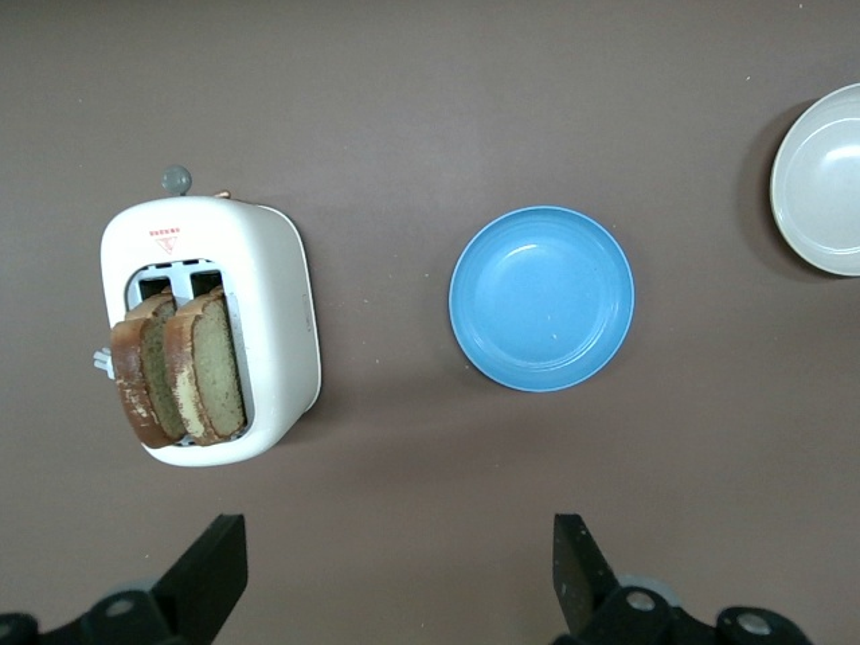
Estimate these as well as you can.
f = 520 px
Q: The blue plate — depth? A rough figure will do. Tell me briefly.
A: Roughly 57 cm.
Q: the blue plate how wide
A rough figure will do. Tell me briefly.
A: That'd be about 20 cm.
